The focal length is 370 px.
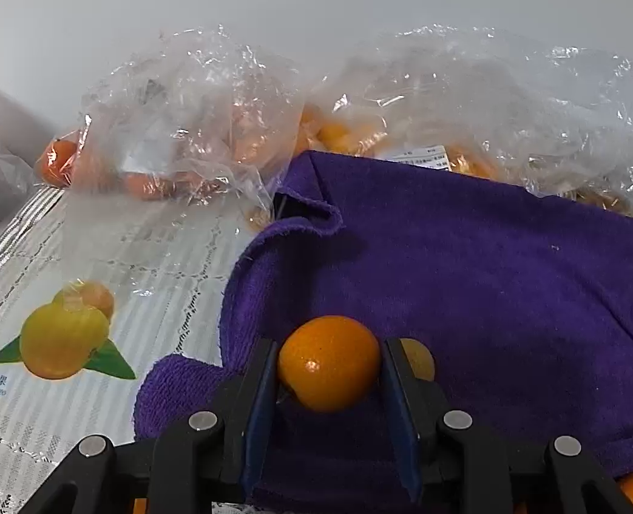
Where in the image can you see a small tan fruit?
(418,358)

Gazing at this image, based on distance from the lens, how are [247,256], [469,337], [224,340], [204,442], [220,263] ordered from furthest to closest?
[220,263]
[469,337]
[247,256]
[224,340]
[204,442]

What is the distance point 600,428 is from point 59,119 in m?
0.56

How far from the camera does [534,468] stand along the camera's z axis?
61mm

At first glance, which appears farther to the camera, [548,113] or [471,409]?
[548,113]

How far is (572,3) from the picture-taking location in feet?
0.78

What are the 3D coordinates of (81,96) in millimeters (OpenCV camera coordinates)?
(-266, -180, 331)

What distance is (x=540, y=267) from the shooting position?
0.760 ft

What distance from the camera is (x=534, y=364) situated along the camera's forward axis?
0.17 m

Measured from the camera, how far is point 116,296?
0.18 metres

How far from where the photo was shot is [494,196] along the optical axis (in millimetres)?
249

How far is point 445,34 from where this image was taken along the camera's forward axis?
0.27 metres

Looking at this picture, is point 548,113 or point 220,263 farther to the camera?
point 548,113

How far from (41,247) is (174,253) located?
0.10 m

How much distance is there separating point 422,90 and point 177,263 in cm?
22.9

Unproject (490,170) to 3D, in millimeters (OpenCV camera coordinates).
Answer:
(133, -66, 259)

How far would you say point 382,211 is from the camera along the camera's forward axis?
0.821 feet

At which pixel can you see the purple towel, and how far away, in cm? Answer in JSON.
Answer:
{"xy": [487, 271], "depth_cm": 22.2}

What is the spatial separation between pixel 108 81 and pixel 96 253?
0.14 meters
